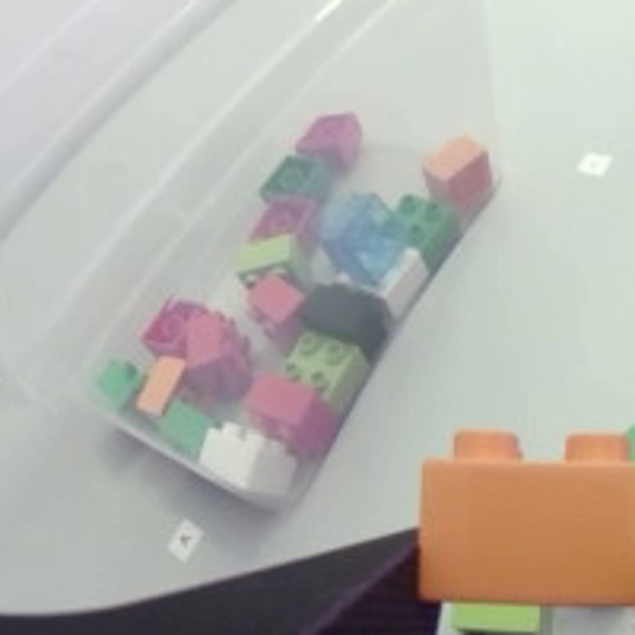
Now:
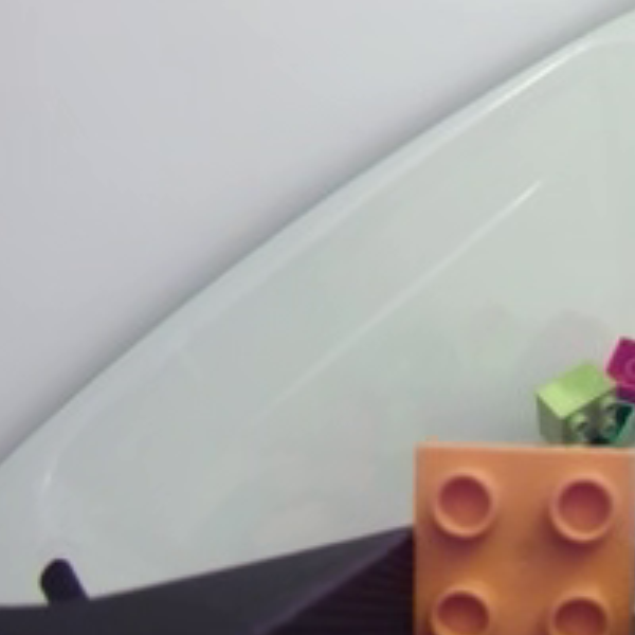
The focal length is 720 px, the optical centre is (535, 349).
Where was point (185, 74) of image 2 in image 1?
out of view
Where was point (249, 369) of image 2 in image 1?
[7, 148]
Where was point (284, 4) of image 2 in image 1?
out of view
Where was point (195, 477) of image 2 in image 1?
out of view
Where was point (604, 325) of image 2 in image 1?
[294, 110]
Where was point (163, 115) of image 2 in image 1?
out of view
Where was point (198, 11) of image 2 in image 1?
out of view
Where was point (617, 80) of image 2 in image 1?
out of view
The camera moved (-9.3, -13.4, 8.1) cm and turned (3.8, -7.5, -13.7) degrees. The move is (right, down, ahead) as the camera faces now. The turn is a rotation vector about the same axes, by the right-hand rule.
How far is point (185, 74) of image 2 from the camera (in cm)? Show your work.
Match in image 1: out of view, so can't triangulate
Depth by eye ≈ 40.7 cm
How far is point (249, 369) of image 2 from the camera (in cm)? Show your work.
Match in image 1: (7, 148)
Lens distortion: too large to triangulate
Depth by eye ≈ 21.6 cm
